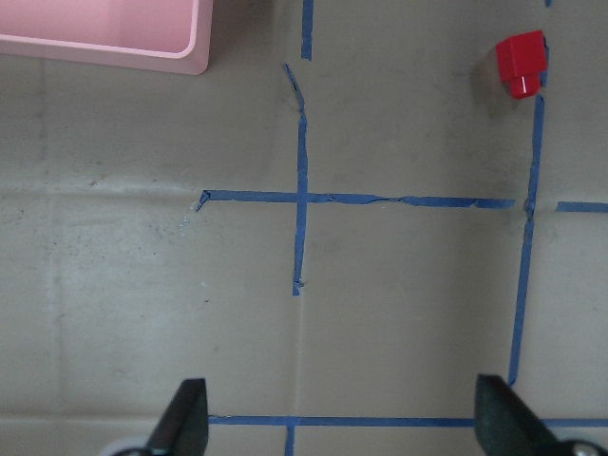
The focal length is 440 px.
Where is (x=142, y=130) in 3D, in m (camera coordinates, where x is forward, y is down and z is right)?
(0.436, -0.096, -0.162)

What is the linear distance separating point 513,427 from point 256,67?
393 millimetres

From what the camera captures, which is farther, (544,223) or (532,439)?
(544,223)

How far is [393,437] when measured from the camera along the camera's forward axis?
19.25 inches

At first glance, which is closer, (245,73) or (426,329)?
(245,73)

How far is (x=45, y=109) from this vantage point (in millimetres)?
429

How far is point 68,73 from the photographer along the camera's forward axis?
42.6cm

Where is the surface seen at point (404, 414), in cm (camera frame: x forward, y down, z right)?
(48.6, 20.6, 10.8)

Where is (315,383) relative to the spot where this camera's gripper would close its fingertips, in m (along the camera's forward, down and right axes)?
(0.317, 0.110, -0.001)

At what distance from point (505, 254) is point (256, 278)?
0.265m

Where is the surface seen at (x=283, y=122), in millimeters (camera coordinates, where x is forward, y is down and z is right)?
(441, -106, -22)

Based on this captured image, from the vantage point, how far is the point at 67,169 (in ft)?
1.436

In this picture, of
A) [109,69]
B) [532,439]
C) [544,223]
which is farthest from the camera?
[544,223]

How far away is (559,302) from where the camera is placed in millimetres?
477

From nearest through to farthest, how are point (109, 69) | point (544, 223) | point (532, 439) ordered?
point (532, 439)
point (109, 69)
point (544, 223)

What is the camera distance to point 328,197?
17.80 inches

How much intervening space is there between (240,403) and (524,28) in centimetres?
48.5

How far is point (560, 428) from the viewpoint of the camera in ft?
1.629

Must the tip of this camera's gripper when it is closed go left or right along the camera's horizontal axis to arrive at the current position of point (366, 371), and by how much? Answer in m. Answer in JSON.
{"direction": "right", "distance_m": 0.053}

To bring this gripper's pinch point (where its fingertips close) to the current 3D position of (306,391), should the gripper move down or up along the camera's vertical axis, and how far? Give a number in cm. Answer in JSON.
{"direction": "down", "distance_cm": 12.0}

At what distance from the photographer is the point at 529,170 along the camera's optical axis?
45.8 centimetres

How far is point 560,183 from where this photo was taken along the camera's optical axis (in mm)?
461

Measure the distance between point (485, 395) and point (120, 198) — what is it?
0.399m

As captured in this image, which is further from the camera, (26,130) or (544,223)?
(544,223)

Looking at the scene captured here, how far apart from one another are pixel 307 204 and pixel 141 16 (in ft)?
0.789

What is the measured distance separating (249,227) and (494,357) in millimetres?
301

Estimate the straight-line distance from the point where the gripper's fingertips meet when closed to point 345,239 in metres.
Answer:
0.304
